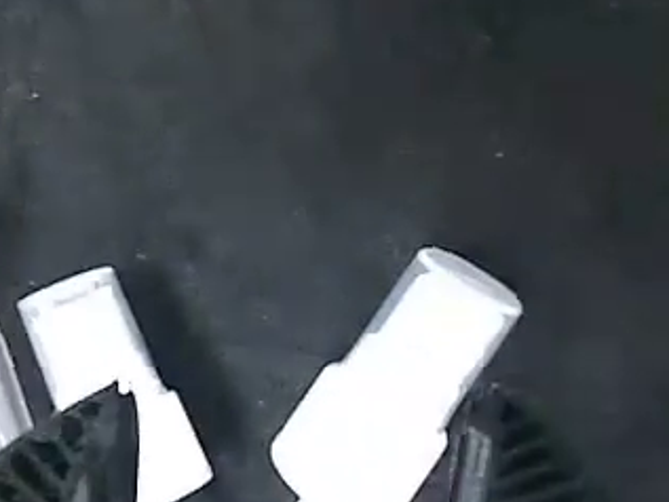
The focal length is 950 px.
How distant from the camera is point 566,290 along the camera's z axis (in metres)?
0.156

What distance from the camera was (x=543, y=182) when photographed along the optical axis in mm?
155

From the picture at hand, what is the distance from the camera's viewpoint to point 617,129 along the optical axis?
152 mm

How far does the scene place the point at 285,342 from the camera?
0.167 meters

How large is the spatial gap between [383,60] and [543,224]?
0.121ft

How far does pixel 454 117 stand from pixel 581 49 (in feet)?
0.068

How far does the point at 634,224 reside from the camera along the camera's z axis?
15.3 cm

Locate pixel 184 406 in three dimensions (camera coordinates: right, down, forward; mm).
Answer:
(-28, 29, 176)

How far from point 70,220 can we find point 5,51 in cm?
3.2

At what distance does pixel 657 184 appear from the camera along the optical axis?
0.499 ft

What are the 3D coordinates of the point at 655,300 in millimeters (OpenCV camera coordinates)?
(49, 8, 154)

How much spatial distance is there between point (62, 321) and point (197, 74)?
5.2 cm

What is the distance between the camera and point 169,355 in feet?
0.567

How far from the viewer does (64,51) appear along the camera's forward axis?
16.7 centimetres

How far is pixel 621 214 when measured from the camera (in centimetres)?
15.3

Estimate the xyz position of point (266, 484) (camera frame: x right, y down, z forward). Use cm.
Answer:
(-1.2, 4.3, 17.2)

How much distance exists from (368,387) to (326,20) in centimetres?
6.1

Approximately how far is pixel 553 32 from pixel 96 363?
97 millimetres
